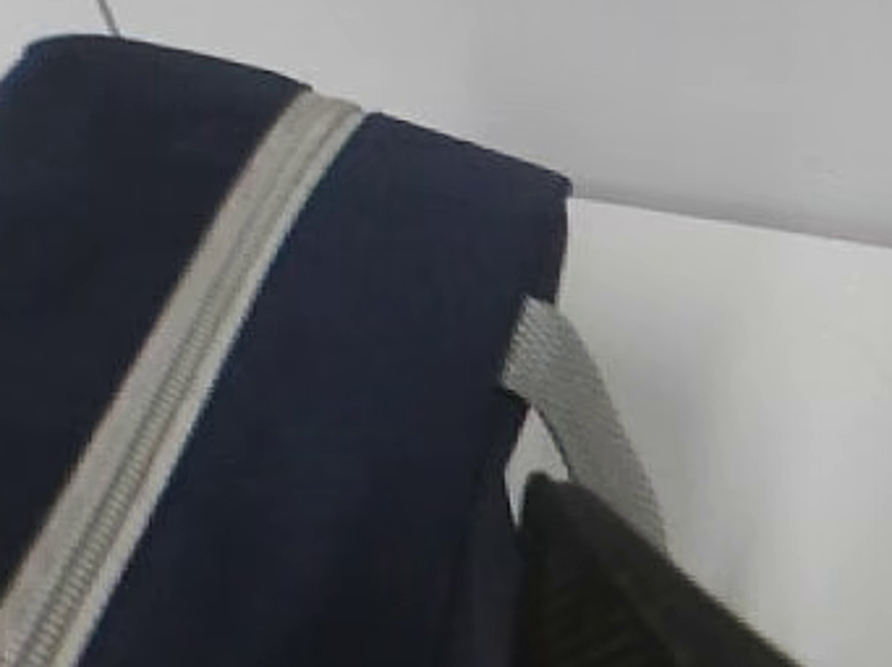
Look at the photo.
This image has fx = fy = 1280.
What's the offset between my fingertips and the bag at x=312, y=595, per axis of my own frame in m?

Right 0.010 meters; down 0.047 meters; forward 0.060 meters

How far off are the gripper fingertips from the zipper at x=166, y=383 in m?

0.101 meters

